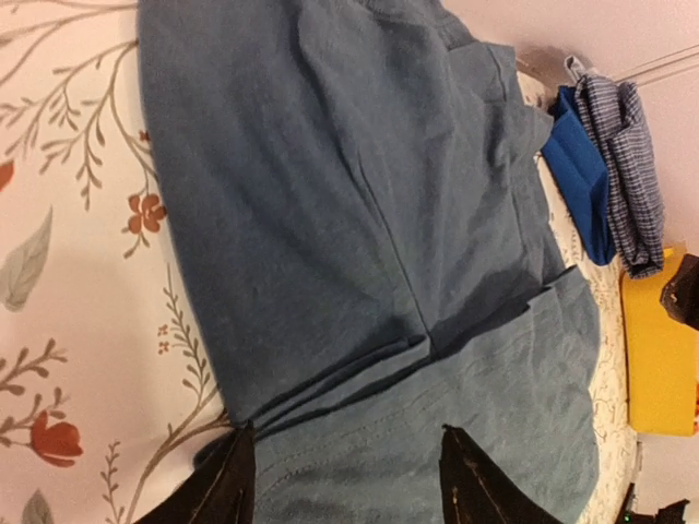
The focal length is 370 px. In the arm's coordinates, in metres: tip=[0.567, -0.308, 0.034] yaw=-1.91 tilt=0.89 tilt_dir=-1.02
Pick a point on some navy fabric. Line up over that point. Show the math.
Navy fabric: pixel (345, 144)
Going straight down, the gripper lands at: (300, 427)
Error right in the picture ~ 0.014 m
Error up in the picture ~ 0.101 m
Picture right, in the arm's axes = (cos(yaw), sin(yaw)) = (cos(-1.91), sin(-1.91)) = (-0.333, -0.943)
Picture up, in the arm's axes = (-sin(yaw), cos(yaw)) = (0.943, -0.333)
Move = error right * picture right + error up * picture up = 0.014 * (-0.333, -0.943) + 0.101 * (0.943, -0.333) = (0.091, -0.047) m
Target = tip + move = (0.567, -0.308) + (0.091, -0.047) = (0.658, -0.355) m
Length of the move = sqrt(0.091**2 + (-0.047)**2) = 0.102 m
Lined up to begin with (within 0.02 m)? 0.102 >= 0.02, so no
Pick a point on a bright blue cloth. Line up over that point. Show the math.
Bright blue cloth: pixel (576, 163)
Going straight down, the gripper lands at: (300, 427)
Error right in the picture ~ 0.276 m
Error up in the picture ~ 0.178 m
Picture right, in the arm's axes = (cos(yaw), sin(yaw)) = (cos(-1.91), sin(-1.91)) = (-0.333, -0.943)
Picture up, in the arm's axes = (-sin(yaw), cos(yaw)) = (0.943, -0.333)
Move = error right * picture right + error up * picture up = 0.276 * (-0.333, -0.943) + 0.178 * (0.943, -0.333) = (0.076, -0.320) m
Target = tip + move = (0.567, -0.308) + (0.076, -0.320) = (0.643, -0.628) m
Length of the move = sqrt(0.076**2 + (-0.320)**2) = 0.329 m
Lined up to begin with (within 0.02 m)? 0.329 >= 0.02, so no
